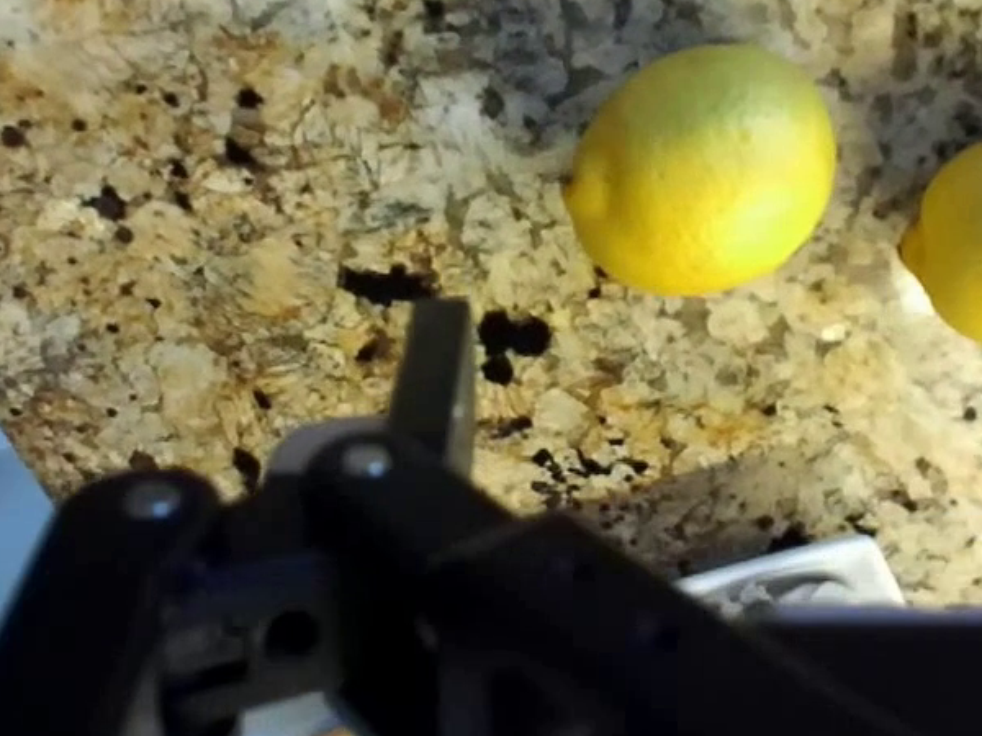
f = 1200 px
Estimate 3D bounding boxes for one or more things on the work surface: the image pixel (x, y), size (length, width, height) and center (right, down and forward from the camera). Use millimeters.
yellow lemon: [709, 167]; [64, 52, 63]; [52, -57, 297] mm

